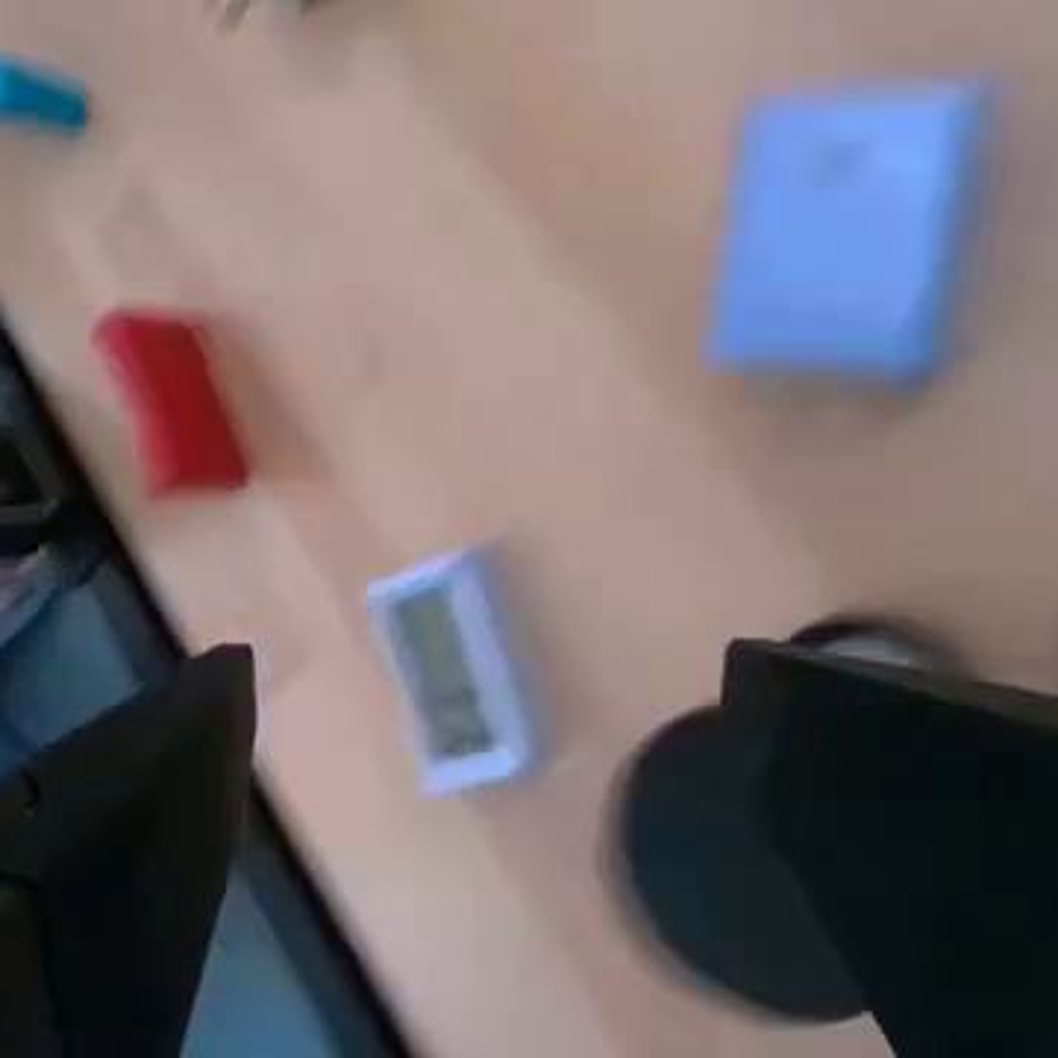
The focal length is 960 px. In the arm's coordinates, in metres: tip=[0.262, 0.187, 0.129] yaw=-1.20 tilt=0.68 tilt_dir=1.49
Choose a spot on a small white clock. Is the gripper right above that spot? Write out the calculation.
Small white clock: at (445, 674)
Where the gripper would land: (815, 566)
Error right in the image ~ -0.094 m
Error up in the image ~ -0.037 m
Image right, in the arm's axes = (cos(yaw), sin(yaw)) = (cos(-1.20), sin(-1.20)) = (0.362, -0.932)
Image up, in the arm's axes = (-sin(yaw), cos(yaw)) = (0.932, 0.362)
Move = error right * image right + error up * image up = -0.094 * (0.362, -0.932) + (-0.037) * (0.932, 0.362) = (-0.069, 0.074) m
Goal = tip + move = (0.262, 0.187) + (-0.069, 0.074) = (0.193, 0.261) m
Length of the move = sqrt((-0.069)**2 + 0.074**2) = 0.101 m
Lined up (within 0.02 m)? 0.101 >= 0.02, so no
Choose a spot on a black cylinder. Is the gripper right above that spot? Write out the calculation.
Black cylinder: at (742, 862)
Where the gripper would land: (815, 566)
Error right in the image ~ 0.015 m, after correcting for the viewing angle (in raw pixels, the point is left of the landing spot)
Error up in the image ~ -0.034 m
Image right, in the arm's axes = (cos(yaw), sin(yaw)) = (cos(-1.20), sin(-1.20)) = (0.362, -0.932)
Image up, in the arm's axes = (-sin(yaw), cos(yaw)) = (0.932, 0.362)
Move = error right * image right + error up * image up = 0.015 * (0.362, -0.932) + (-0.034) * (0.932, 0.362) = (-0.026, -0.026) m
Goal = tip + move = (0.262, 0.187) + (-0.026, -0.026) = (0.236, 0.161) m
Length of the move = sqrt((-0.026)**2 + (-0.026)**2) = 0.037 m
Lined up (within 0.02 m)? 0.037 >= 0.02, so no
